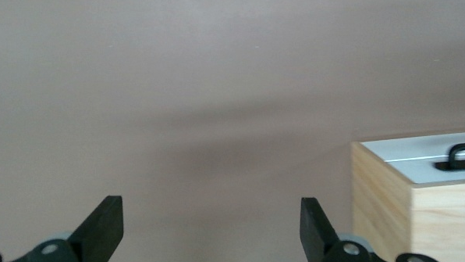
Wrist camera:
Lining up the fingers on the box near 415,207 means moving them 253 millimetres to the right and 114 millimetres down.
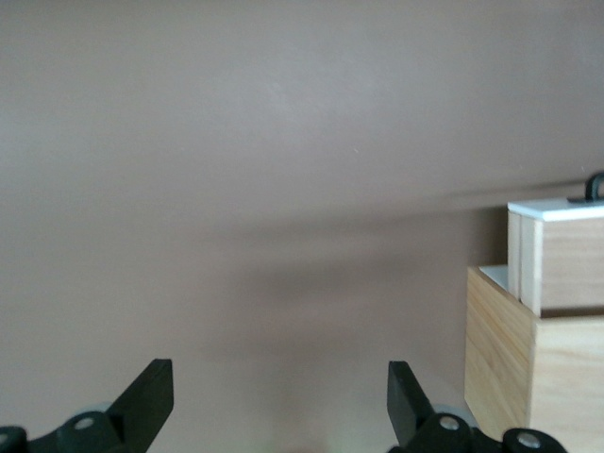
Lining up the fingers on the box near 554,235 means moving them 292 millimetres to the right and 35 millimetres up.
